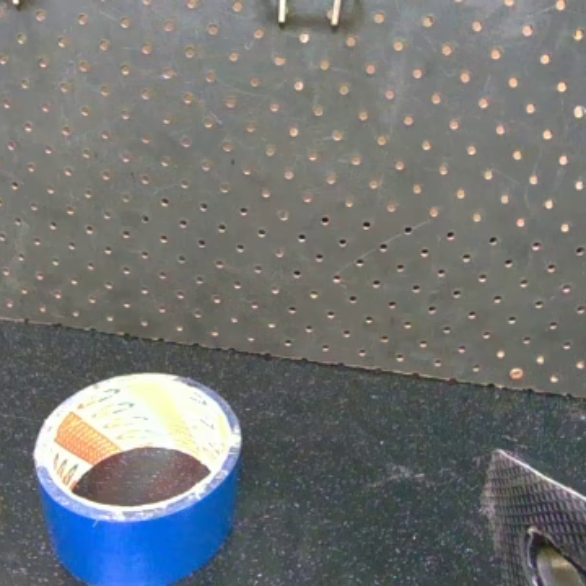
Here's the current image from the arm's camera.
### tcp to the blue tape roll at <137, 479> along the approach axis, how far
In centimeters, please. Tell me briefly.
The axial distance from the jaws to the blue tape roll at <137, 479> is 12.5 cm.

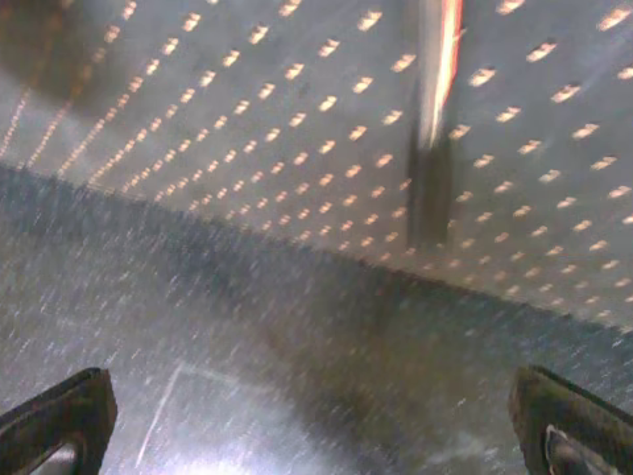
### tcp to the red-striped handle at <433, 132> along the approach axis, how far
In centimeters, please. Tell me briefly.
The axial distance from the jaws to the red-striped handle at <433, 132> is 8.7 cm.

